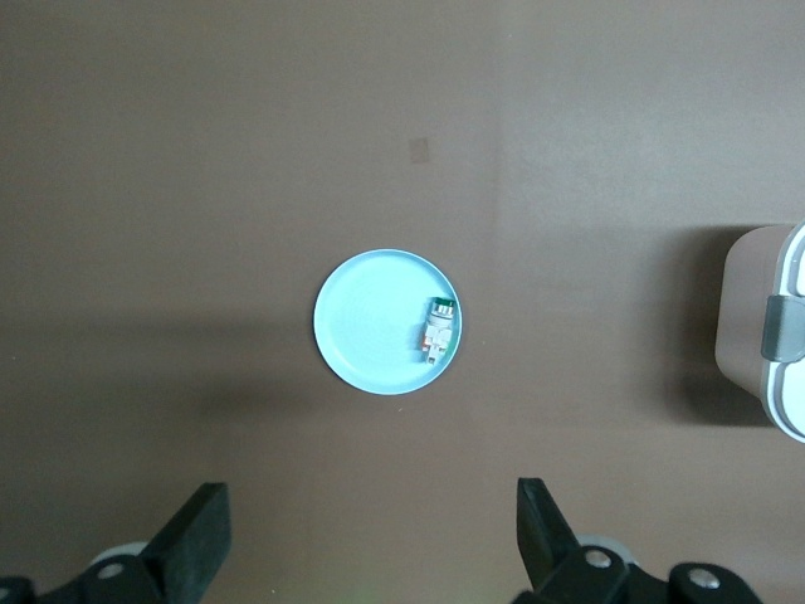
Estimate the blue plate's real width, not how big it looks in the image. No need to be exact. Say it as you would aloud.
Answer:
nineteen centimetres
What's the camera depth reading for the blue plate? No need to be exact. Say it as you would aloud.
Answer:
sixty-three centimetres
